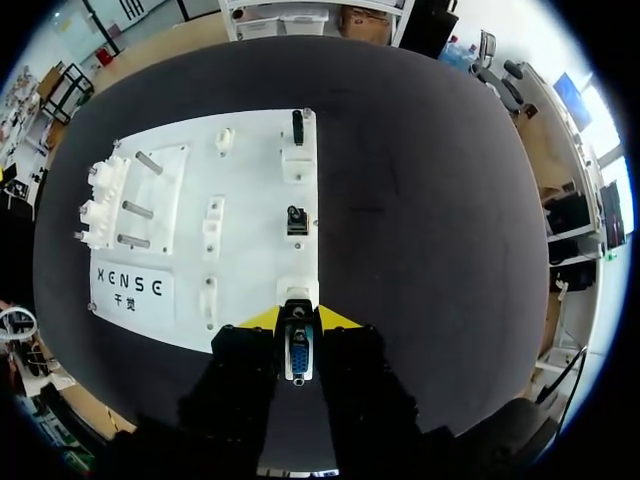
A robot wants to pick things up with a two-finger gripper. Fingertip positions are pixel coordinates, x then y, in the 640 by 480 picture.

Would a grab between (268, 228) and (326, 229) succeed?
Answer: Yes

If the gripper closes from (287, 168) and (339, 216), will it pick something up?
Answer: No

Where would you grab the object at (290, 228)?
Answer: [[275, 224], [320, 224]]

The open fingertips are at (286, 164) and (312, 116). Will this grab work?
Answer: Yes

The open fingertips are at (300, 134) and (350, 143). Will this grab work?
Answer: No

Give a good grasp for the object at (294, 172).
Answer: [[271, 143], [324, 142]]

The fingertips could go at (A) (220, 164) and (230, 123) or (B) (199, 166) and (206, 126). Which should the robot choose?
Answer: A

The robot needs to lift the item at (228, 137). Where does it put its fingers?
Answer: [[210, 144], [241, 141]]

